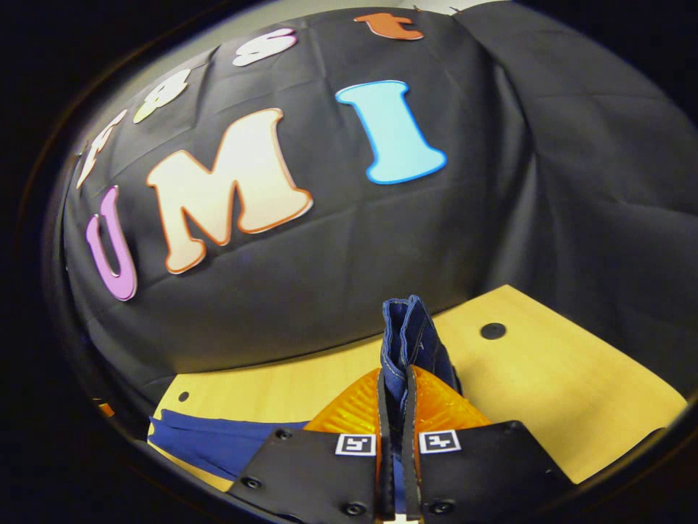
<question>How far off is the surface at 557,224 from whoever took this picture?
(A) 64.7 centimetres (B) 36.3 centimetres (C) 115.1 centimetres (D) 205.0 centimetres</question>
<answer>B</answer>
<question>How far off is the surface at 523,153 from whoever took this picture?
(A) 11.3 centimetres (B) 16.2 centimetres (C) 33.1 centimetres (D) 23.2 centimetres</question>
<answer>C</answer>
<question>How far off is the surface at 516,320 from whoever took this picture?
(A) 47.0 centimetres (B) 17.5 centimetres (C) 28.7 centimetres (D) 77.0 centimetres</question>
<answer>C</answer>
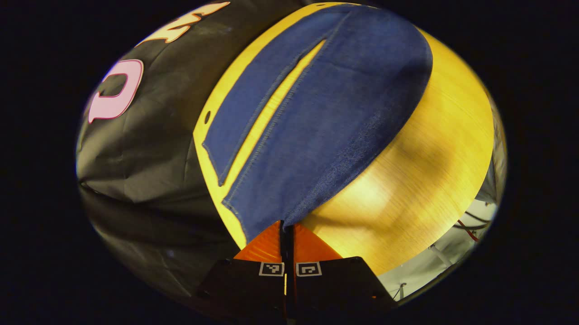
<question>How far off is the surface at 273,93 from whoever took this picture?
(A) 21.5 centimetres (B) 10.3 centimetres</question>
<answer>A</answer>
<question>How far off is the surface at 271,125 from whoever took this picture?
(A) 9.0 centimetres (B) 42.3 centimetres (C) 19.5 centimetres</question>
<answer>C</answer>
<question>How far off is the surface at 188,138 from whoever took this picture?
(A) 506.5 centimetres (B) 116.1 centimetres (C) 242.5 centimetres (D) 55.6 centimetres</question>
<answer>D</answer>
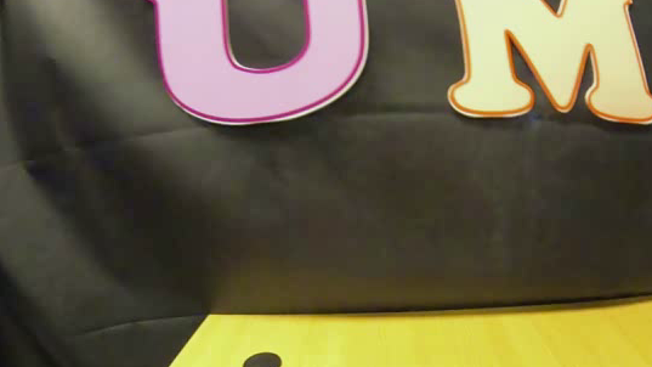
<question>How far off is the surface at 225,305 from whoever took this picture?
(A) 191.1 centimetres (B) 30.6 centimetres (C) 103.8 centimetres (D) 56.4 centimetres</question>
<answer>D</answer>
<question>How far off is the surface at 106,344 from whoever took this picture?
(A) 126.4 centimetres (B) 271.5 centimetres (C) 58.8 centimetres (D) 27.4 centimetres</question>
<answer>C</answer>
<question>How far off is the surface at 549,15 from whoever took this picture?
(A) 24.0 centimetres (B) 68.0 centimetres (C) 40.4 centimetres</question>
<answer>C</answer>
